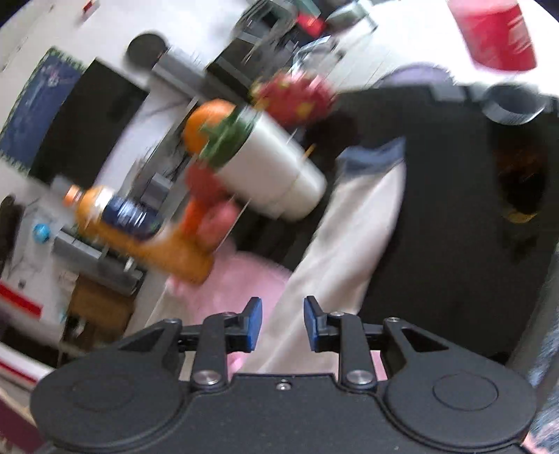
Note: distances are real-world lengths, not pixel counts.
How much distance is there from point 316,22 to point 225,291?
252.8 cm

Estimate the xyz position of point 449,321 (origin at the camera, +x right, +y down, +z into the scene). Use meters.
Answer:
(0.124, 0.060, 0.162)

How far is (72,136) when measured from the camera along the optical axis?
60.41 inches

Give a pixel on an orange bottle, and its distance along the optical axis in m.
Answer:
[115, 217], 0.338 m

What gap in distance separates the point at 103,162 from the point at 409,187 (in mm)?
2412

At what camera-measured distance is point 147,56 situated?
1583 mm

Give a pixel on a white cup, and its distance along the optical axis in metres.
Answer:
(276, 168), 0.265 metres

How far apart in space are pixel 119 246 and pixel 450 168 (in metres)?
0.448

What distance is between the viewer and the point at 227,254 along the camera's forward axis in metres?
0.395

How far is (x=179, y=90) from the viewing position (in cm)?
189.7

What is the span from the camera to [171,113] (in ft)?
6.387

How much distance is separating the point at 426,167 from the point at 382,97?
6.66 inches

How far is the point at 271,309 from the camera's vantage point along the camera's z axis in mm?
295

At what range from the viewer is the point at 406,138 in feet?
0.868

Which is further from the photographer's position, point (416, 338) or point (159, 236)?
point (159, 236)

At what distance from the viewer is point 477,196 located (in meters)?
0.180

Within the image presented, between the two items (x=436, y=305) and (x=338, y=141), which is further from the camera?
(x=338, y=141)

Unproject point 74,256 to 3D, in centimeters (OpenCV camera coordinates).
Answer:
(-187.1, 12.7, 174.5)

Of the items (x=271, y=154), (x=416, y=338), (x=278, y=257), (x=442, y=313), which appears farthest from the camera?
(x=278, y=257)
